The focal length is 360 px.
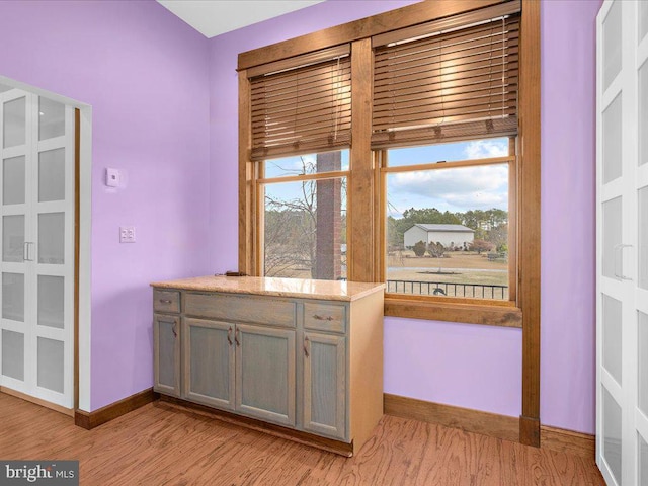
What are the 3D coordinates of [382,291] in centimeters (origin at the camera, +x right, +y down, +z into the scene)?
(39, 33, 246)

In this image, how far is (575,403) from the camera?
2.03 metres

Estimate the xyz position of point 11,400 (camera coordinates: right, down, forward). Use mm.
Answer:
(-2319, 1169, 2699)

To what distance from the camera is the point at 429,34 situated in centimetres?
239

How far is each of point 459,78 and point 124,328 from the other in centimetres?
283

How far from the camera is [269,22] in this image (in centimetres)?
297

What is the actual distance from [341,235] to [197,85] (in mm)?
1837

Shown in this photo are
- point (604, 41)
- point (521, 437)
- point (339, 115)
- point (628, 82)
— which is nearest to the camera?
point (628, 82)

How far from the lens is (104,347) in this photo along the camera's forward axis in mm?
2445

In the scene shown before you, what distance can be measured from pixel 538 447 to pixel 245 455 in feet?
5.49

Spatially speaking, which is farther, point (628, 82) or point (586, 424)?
point (586, 424)

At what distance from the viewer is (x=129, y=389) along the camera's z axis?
2.58 metres

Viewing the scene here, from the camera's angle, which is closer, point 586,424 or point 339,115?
point 586,424

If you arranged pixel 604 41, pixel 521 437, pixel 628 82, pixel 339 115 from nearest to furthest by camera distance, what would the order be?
pixel 628 82 < pixel 604 41 < pixel 521 437 < pixel 339 115

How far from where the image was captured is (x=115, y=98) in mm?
2504

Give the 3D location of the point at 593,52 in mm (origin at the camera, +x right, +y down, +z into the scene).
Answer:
(1468, -1038, 1978)

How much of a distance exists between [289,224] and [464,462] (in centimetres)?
202

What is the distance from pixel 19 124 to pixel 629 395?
161 inches

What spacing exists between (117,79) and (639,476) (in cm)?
349

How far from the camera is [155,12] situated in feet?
9.07

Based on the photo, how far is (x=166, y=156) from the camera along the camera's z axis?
113 inches

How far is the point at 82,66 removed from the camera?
2.30m
